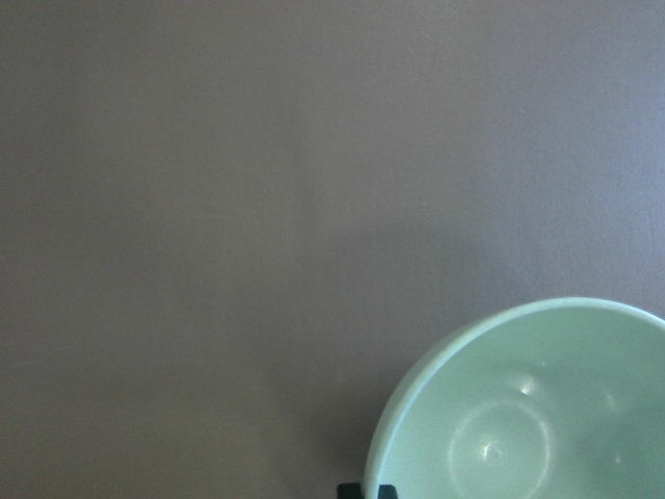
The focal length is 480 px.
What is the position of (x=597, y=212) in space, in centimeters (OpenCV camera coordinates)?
(13.1, -2.0, 23.8)

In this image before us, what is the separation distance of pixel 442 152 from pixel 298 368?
4.67 inches

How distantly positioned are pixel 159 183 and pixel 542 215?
6.98 inches

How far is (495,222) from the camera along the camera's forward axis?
0.750 ft

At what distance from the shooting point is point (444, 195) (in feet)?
0.739

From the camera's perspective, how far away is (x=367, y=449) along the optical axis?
21.5 cm

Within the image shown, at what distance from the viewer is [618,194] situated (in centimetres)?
24.1

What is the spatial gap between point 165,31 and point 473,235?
164 millimetres

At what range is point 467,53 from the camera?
230 millimetres

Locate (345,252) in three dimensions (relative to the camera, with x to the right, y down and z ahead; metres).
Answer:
(0.006, 0.000, 0.216)

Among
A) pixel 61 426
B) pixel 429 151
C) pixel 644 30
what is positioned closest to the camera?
pixel 61 426

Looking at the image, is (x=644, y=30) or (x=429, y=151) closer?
(x=429, y=151)

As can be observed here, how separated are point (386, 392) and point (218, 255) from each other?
96 mm

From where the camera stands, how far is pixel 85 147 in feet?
0.656

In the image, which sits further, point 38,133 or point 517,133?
point 517,133

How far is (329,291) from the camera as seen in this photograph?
0.704 feet

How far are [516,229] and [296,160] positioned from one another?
0.358ft

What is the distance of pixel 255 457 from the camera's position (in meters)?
0.206

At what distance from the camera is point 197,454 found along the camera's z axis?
20.2 cm

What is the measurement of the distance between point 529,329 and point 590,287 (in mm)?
79

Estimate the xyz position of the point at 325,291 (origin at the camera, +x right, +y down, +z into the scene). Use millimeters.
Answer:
(-3, 17, 214)

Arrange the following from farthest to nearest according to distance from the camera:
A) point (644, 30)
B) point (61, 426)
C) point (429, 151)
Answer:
point (644, 30) > point (429, 151) > point (61, 426)

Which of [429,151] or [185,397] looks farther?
[429,151]
